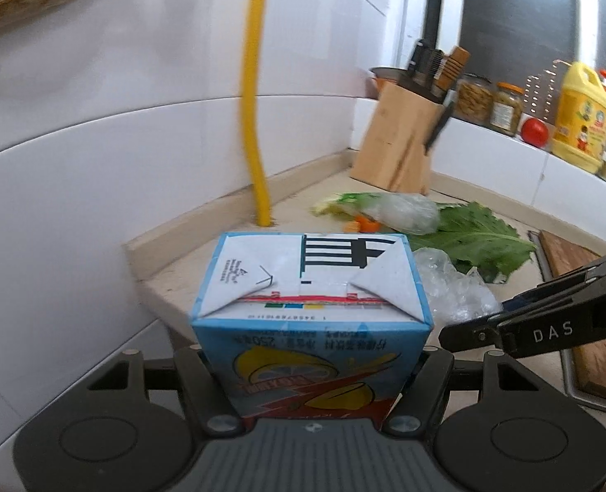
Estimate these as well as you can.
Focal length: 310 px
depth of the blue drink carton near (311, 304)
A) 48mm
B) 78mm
B
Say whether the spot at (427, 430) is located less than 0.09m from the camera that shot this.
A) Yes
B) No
A
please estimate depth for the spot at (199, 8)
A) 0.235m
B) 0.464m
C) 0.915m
A
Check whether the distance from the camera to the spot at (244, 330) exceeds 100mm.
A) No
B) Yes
A
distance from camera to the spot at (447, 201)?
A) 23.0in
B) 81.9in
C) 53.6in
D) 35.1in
A
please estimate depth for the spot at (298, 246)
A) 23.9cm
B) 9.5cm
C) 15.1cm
B
